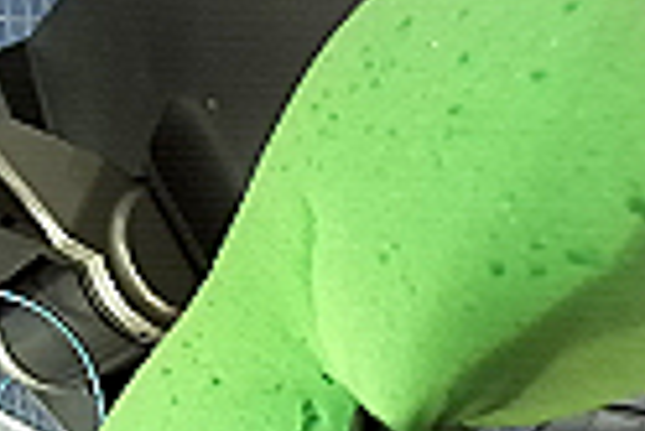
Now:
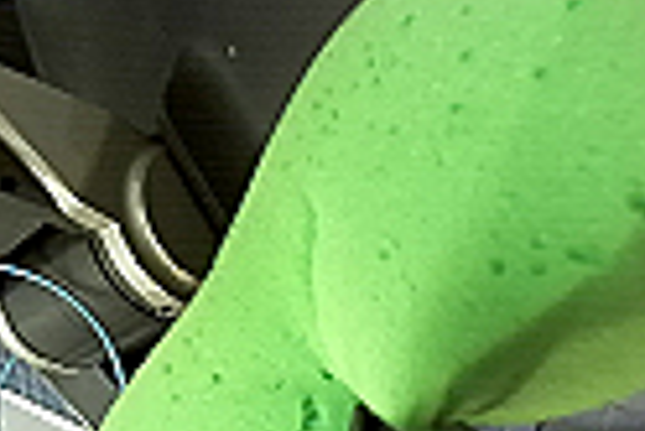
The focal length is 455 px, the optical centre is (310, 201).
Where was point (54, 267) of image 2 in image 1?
[46, 294]
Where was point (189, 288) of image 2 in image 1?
[168, 317]
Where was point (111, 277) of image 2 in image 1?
[95, 305]
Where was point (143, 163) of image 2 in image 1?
[127, 204]
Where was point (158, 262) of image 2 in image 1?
[137, 292]
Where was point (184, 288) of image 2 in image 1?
[161, 317]
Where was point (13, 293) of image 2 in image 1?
[8, 318]
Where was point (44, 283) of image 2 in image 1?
[37, 308]
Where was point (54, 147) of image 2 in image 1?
[50, 189]
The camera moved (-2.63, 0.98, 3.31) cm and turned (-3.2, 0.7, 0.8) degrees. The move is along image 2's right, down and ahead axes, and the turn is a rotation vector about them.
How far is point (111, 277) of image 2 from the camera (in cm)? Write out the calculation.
Match in image 1: (95, 305)
Lens distortion: small
With the camera's turn undone = (95, 305) rotated by (3.2, -0.7, -0.8) degrees = (92, 282)
Disparity in x = 92 - 111 = -19 px
Pixels from centre = 92 - 310 = -218 px
Depth = (focal length * move right - pixels from centre * move ahead) / disparity = (455 * (-2.63) - (-218) * 3.31) / (-19) = (-1196.65 - (-721.58)) / (-19) = -475.07 / (-19) = 25.0 cm
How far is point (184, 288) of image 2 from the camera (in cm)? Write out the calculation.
Match in image 1: (161, 317)
Lens distortion: small
With the camera's turn undone = (161, 317) rotated by (3.2, -0.7, -0.8) degrees = (158, 293)
Disparity in x = 158 - 184 = -26 px
Pixels from centre = 158 - 310 = -152 px
Depth = (focal length * move right - pixels from centre * move ahead) / disparity = (455 * (-2.63) - (-152) * 3.31) / (-26) = (-1196.65 - (-503.12)) / (-26) = -693.53 / (-26) = 26.7 cm
